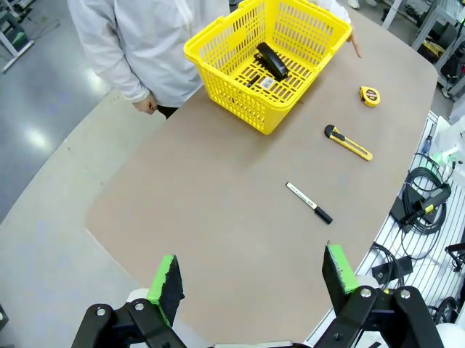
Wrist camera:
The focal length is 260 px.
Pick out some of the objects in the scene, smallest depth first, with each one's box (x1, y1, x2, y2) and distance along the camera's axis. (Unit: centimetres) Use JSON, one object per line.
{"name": "yellow utility knife", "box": [324, 125, 373, 161], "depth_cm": 63.4}
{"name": "yellow tape measure", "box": [360, 86, 381, 107], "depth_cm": 66.1}
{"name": "coiled black cable", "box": [401, 153, 452, 260], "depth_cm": 75.6}

